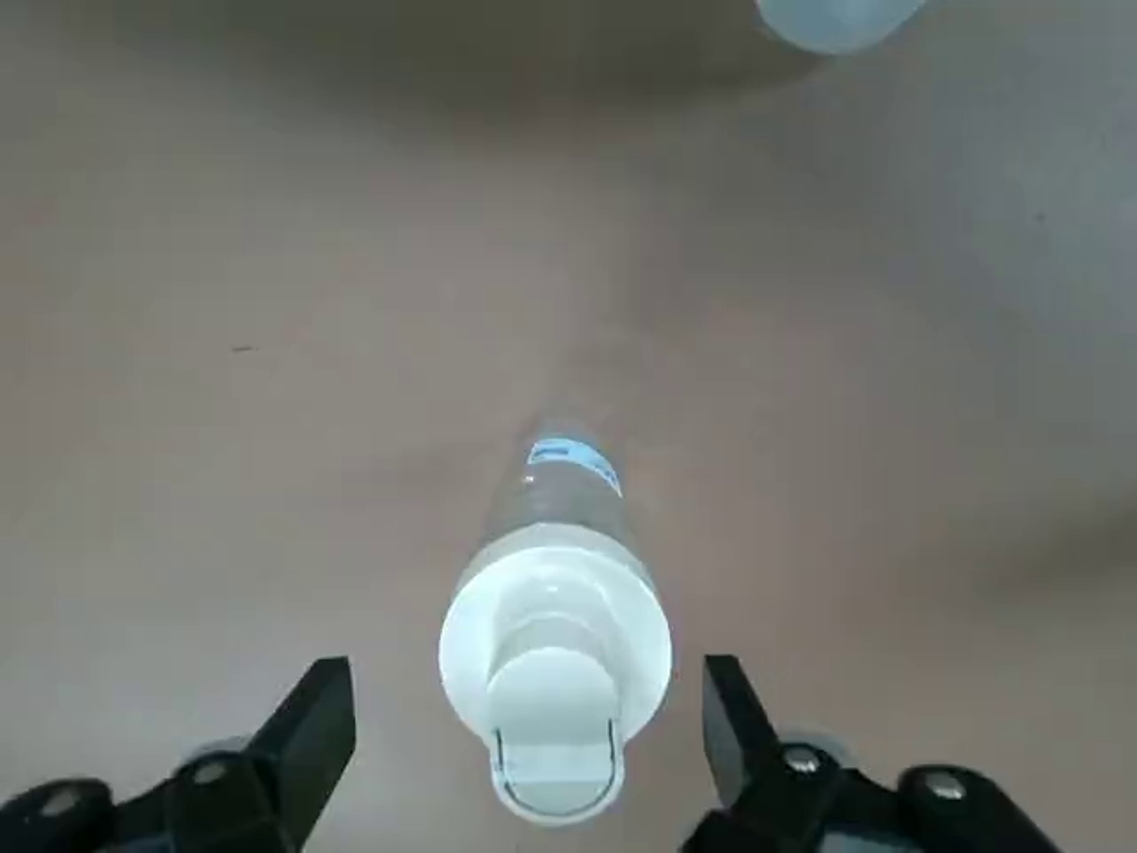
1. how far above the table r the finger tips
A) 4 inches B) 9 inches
B) 9 inches
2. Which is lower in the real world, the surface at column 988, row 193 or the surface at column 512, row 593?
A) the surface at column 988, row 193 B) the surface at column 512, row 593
A) the surface at column 988, row 193
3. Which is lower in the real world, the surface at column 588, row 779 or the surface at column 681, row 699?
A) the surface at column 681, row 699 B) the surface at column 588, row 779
A) the surface at column 681, row 699
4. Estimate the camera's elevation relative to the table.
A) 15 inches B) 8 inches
A) 15 inches
